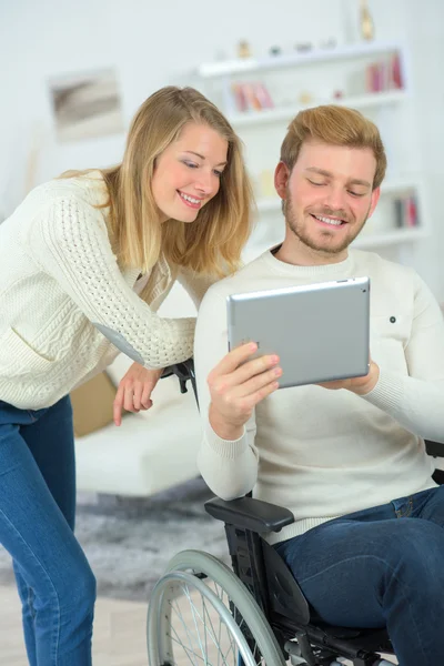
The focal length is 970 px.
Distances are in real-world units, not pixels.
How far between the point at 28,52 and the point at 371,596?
16.1 feet

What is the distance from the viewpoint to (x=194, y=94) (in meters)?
1.88

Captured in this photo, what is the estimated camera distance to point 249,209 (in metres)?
1.98

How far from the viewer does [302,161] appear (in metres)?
1.83

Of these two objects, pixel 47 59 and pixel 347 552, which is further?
pixel 47 59

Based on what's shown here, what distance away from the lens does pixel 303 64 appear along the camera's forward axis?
5.87 meters

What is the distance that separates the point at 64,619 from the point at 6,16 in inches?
184

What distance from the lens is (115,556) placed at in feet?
10.8

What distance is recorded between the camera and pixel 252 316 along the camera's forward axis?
4.41 ft

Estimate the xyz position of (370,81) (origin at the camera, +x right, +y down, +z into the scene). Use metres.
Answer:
(0.90, -1.52, 5.89)

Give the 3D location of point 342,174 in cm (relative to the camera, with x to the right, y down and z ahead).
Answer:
(22, -29, 178)

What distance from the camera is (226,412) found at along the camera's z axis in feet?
4.68

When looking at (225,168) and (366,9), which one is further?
(366,9)

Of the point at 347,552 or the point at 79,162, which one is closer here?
the point at 347,552

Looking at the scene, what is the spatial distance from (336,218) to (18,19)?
4.44 meters

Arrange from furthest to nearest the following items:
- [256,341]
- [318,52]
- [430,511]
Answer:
[318,52] > [430,511] > [256,341]

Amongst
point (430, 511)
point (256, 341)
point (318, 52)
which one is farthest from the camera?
point (318, 52)

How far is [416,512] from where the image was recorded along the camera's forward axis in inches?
67.2

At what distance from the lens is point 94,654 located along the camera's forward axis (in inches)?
104

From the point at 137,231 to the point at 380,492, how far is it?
2.10 ft

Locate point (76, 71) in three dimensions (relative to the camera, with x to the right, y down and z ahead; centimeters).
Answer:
(-86, -154, 573)

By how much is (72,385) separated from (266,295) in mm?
735

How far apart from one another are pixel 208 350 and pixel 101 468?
170 cm
